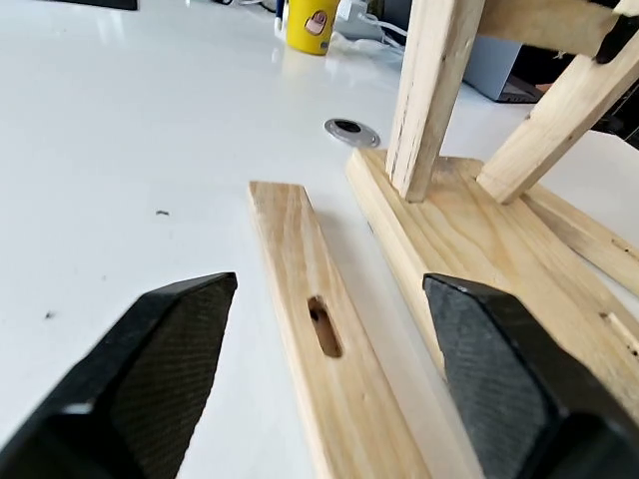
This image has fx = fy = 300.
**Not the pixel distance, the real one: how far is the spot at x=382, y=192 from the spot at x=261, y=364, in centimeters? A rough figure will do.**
Around 13 centimeters.

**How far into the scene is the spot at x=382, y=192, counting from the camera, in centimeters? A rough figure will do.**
20 centimeters, roughly.

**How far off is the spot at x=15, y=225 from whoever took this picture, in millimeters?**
Its depth is about 149 millimeters.

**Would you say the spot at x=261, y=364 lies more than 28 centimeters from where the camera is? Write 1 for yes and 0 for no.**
0

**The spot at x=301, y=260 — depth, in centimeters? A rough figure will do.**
That's 15 centimeters.

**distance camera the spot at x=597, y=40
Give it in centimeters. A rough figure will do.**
Estimated at 17 centimeters.

